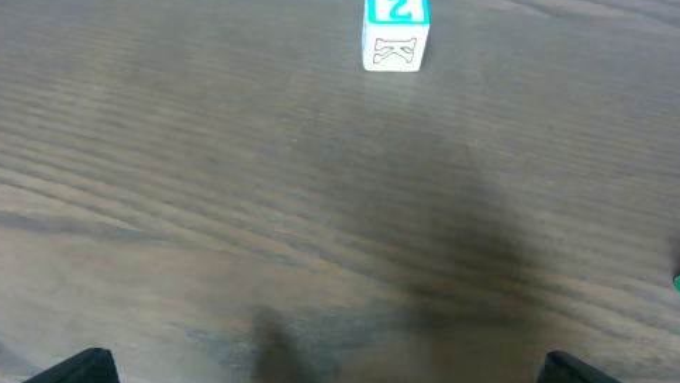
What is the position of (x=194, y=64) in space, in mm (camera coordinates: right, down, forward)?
(-77, -67, 242)

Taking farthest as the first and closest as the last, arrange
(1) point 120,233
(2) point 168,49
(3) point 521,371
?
(2) point 168,49, (1) point 120,233, (3) point 521,371

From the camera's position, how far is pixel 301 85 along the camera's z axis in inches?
9.29

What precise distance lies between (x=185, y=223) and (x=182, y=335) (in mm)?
49

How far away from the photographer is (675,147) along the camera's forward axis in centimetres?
22.2

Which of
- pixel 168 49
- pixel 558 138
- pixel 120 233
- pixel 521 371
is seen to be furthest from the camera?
pixel 168 49

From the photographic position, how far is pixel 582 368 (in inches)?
3.28

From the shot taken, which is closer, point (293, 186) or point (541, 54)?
point (293, 186)

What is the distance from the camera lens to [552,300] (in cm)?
18.3

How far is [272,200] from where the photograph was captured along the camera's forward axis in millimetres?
202

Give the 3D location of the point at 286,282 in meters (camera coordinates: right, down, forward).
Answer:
(-0.022, 0.037, 0.183)

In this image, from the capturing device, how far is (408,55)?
23.2 centimetres

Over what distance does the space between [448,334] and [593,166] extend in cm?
10.8

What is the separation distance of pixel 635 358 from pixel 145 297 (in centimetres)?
19.0

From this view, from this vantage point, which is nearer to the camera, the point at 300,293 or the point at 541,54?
the point at 300,293

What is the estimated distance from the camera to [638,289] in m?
0.186

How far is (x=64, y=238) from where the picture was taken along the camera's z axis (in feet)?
0.622

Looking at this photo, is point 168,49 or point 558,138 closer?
point 558,138

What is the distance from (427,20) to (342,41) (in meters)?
0.052

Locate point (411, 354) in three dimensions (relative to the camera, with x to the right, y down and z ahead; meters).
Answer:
(0.027, 0.061, 0.170)

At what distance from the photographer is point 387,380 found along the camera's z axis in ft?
0.542

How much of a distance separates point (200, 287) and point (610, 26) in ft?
0.850

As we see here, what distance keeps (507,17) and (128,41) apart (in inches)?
8.32
